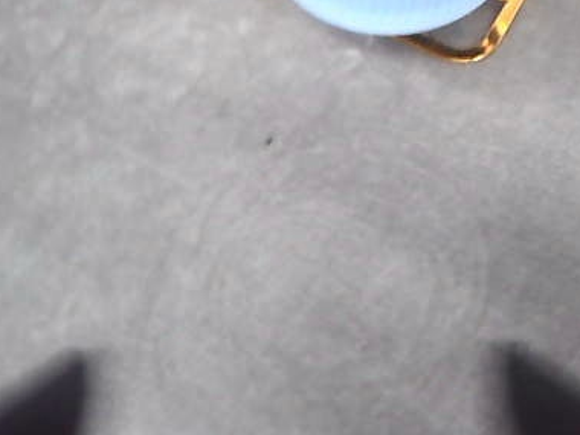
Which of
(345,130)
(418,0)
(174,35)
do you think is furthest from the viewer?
(174,35)

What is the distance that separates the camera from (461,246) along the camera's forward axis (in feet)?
0.772

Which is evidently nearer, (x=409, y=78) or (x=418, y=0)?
(x=418, y=0)

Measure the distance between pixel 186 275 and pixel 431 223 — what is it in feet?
0.289

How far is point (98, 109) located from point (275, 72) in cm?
7.3

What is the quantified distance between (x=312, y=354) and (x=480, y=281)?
0.061 metres

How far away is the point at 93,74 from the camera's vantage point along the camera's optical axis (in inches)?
11.26

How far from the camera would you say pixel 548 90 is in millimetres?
253

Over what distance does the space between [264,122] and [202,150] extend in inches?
1.04

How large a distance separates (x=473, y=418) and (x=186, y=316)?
100 mm

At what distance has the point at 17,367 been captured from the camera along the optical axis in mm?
242

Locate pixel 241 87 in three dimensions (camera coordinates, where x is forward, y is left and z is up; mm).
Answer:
(273, 19, 52)

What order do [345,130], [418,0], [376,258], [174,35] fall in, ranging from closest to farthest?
[418,0], [376,258], [345,130], [174,35]

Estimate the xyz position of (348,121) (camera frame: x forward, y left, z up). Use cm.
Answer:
(26.1, -2.2, 3.7)

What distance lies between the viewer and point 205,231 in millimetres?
251

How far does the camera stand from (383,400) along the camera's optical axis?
0.219 metres

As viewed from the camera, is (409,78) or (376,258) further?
(409,78)

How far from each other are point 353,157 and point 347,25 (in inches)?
2.00

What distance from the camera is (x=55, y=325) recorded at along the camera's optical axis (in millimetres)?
246

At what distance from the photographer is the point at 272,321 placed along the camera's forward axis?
235mm

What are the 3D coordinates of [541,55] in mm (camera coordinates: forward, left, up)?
(259, -95, 61)

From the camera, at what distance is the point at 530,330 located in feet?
0.727
